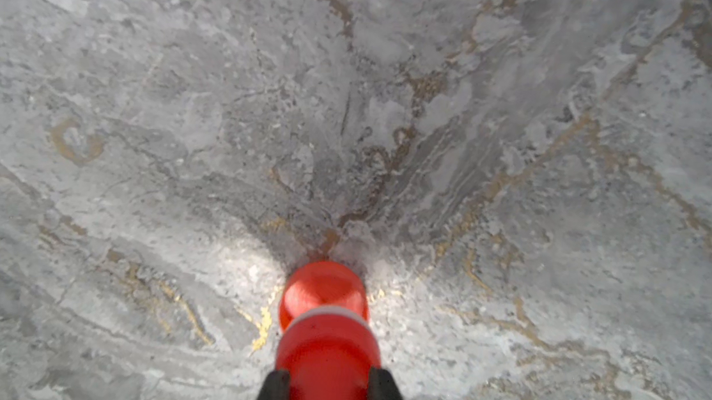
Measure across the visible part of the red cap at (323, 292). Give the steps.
Actual size ≈ 2.4 cm
Edge pixels: (281, 297), (365, 289)
Size in pixels = √((365 - 281)² + (297 - 289)²) = 84 px
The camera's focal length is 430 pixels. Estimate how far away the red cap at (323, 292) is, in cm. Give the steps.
Distance = focal length · actual size / size in pixels = 430 · 2.4 / 84 = 12.3 cm
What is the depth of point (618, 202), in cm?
12.4
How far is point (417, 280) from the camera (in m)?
0.13
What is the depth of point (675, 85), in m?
0.12
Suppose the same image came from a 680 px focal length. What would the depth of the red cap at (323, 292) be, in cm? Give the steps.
Distance = focal length · actual size / size in pixels = 680 · 2.4 / 84 = 19.4 cm
